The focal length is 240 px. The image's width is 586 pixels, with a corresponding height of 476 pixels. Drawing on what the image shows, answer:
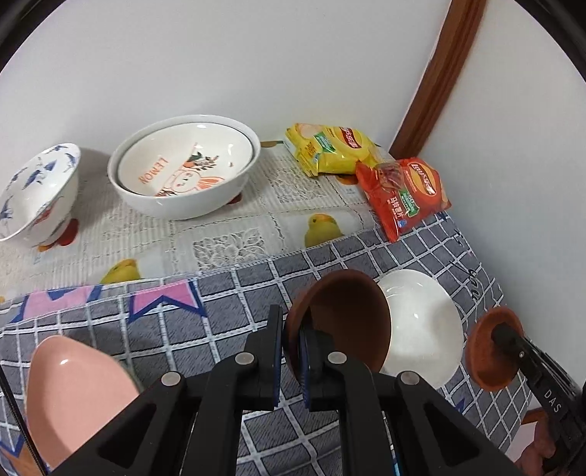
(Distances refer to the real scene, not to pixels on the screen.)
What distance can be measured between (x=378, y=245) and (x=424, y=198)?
12.0cm

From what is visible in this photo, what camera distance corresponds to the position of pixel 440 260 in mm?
322

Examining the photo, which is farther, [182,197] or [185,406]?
[182,197]

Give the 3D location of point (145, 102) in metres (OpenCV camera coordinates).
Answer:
(-0.218, -0.209, 0.263)

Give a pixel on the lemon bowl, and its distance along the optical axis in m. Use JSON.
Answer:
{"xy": [184, 169], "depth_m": 0.308}

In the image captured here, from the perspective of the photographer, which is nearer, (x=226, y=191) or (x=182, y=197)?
(x=182, y=197)

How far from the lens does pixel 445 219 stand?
1.271 feet

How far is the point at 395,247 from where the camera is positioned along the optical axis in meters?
0.32

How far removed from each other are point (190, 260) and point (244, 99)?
279 mm

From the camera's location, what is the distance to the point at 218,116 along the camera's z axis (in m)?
0.32

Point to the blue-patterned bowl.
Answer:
(34, 192)

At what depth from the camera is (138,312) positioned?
0.19 m

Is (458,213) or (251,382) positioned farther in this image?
(458,213)

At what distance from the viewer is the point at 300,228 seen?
292mm

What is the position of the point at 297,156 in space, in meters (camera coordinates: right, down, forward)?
(0.007, -0.135, 0.379)

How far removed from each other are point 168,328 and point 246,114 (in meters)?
0.35

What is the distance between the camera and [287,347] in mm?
98

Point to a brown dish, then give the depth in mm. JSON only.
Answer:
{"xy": [341, 319], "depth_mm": 133}

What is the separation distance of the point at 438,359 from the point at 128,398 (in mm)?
284

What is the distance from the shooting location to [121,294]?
186mm
